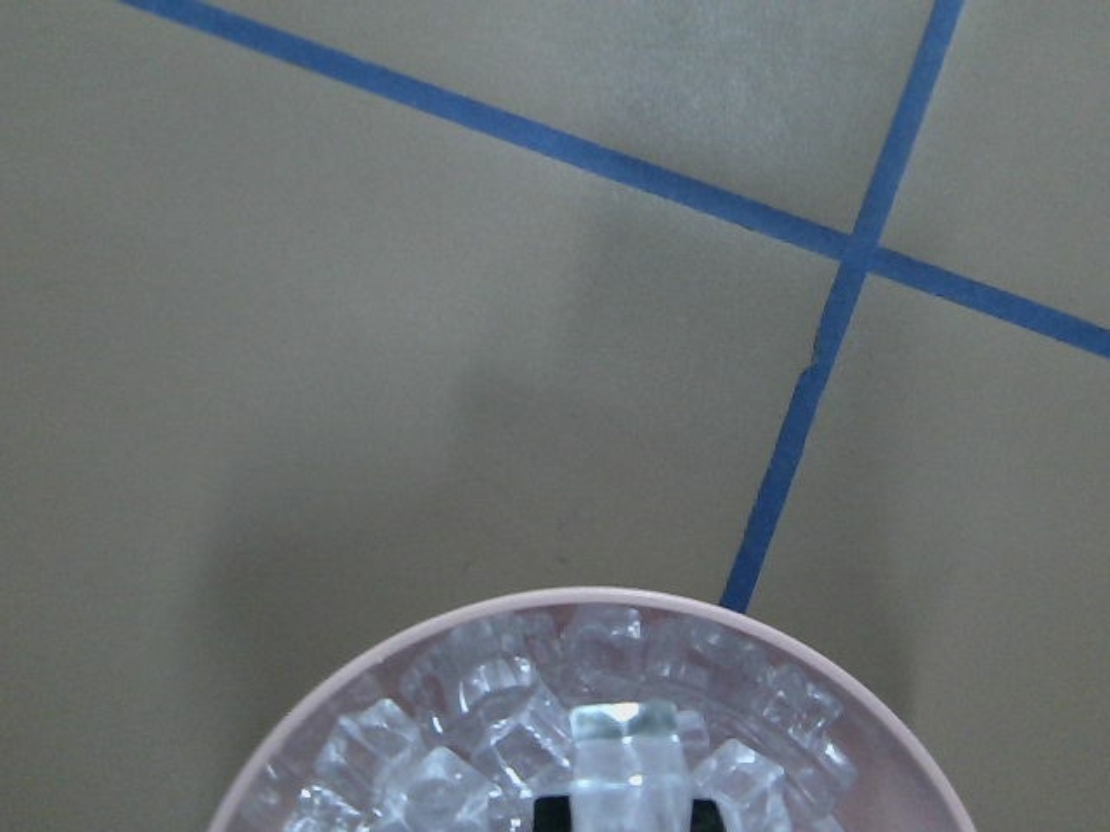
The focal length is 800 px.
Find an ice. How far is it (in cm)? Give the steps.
Position in the image: (630, 787)
Edge pixels: (574, 766), (685, 766)
Span in pixels = 685 - 574 = 111 px
Real span ≈ 2.2 cm
Depth = focal length * real span / span in pixels = 800 * 2.2 / 111 = 15.9 cm
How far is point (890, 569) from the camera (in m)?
0.287
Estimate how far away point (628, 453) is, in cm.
28.8
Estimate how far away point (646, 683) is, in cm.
23.0
